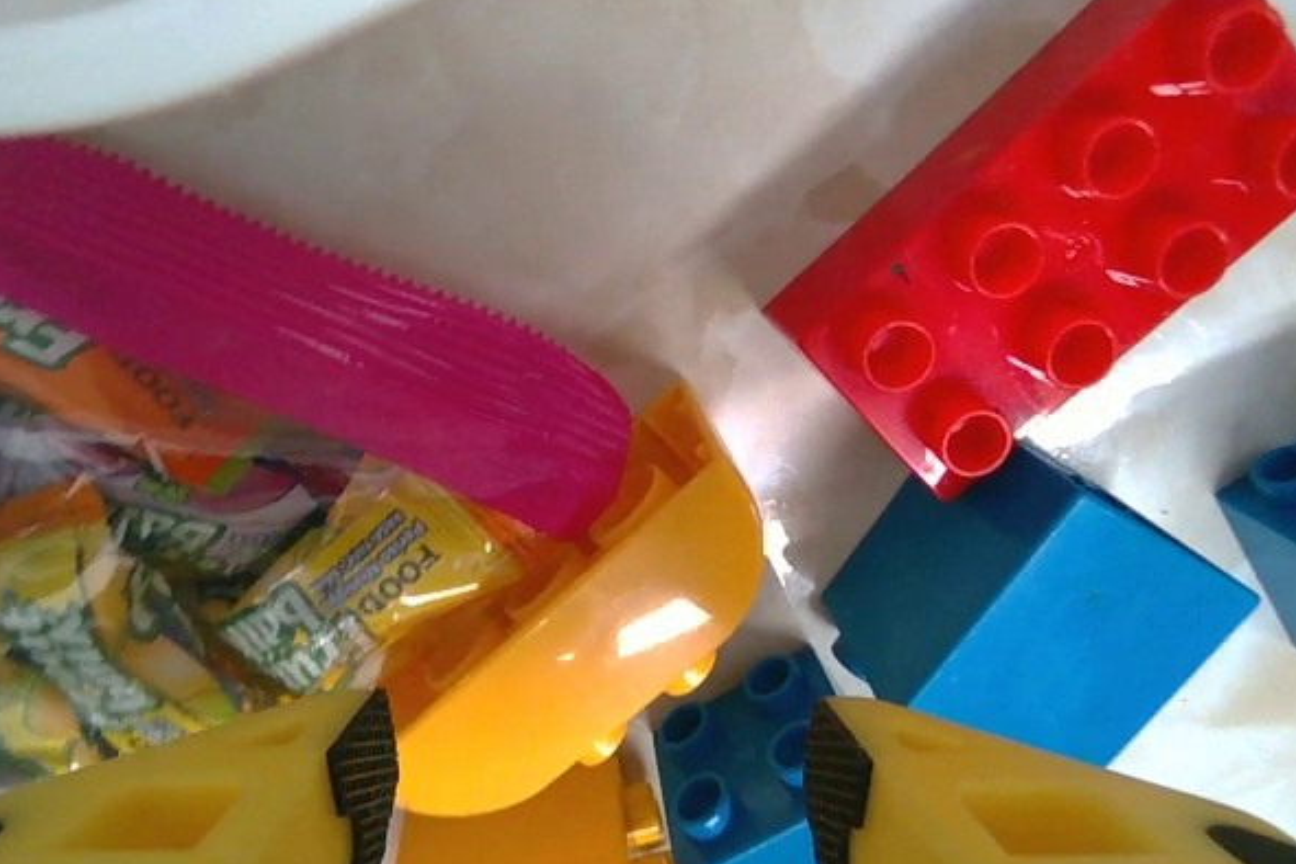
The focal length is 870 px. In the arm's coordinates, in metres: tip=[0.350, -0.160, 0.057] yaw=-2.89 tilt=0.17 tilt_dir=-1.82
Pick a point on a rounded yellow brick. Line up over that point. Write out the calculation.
Rounded yellow brick: at (590, 656)
Spot straight below the gripper: (594, 669)
Offset right in the picture: about 0.000 m
Offset up in the picture: about 0.002 m
Picture right, in the arm's axes = (cos(yaw), sin(yaw)) = (cos(-2.89), sin(-2.89)) = (-0.969, -0.249)
Picture up, in the arm's axes = (-sin(yaw), cos(yaw)) = (0.249, -0.969)
Move = offset right * picture right + offset up * picture up = 0.000 * (-0.969, -0.249) + 0.002 * (0.249, -0.969) = (0.000, -0.002) m
Goal = tip + move = (0.350, -0.160) + (0.000, -0.002) = (0.350, -0.162) m
Length of the move = sqrt(0.000^2 + (-0.002)^2) = 0.002 m
Lined up before the move (within 0.02 m)? 0.002 < 0.02, so yes
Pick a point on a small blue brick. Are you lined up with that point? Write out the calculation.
Small blue brick: at (731, 777)
Spot straight below the gripper: (594, 669)
Offset right in the picture: about 0.022 m
Offset up in the picture: about -0.028 m
Picture right, in the arm's axes = (cos(yaw), sin(yaw)) = (cos(-2.89), sin(-2.89)) = (-0.969, -0.249)
Picture up, in the arm's axes = (-sin(yaw), cos(yaw)) = (0.249, -0.969)
Move = offset right * picture right + offset up * picture up = 0.022 * (-0.969, -0.249) + (-0.028) * (0.249, -0.969) = (-0.028, 0.022) m
Goal = tip + move = (0.350, -0.160) + (-0.028, 0.022) = (0.322, -0.138) m
Length of the move = sqrt((-0.028)^2 + 0.022^2) = 0.036 m
Lined up (within 0.02 m)? 0.036 >= 0.02, so no
